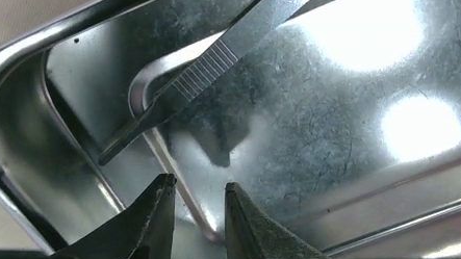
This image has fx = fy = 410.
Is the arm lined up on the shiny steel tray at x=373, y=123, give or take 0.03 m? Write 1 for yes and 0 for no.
0

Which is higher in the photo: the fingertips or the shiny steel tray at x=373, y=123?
the shiny steel tray at x=373, y=123

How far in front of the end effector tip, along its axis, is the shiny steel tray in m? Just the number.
0.026

